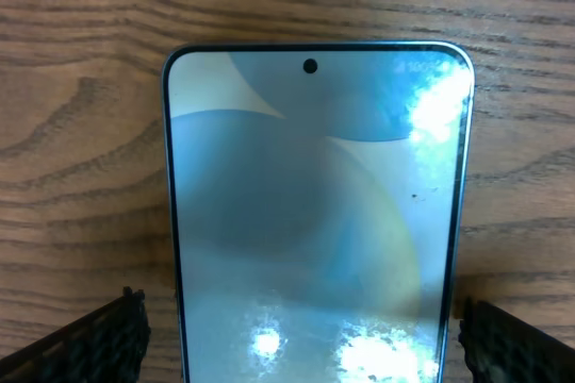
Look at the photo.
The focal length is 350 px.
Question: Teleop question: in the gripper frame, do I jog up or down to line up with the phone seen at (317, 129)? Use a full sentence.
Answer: For pointing at the phone seen at (317, 129), the required vertical shift in the end effector's frame is up.

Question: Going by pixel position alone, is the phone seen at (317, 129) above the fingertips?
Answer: Yes.

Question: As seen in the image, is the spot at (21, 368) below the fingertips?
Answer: Yes.

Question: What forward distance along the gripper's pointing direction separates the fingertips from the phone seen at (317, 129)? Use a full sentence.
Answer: The forward offset of the phone seen at (317, 129) from the gripper's fingertips along the tool axis is 1.4 centimeters.

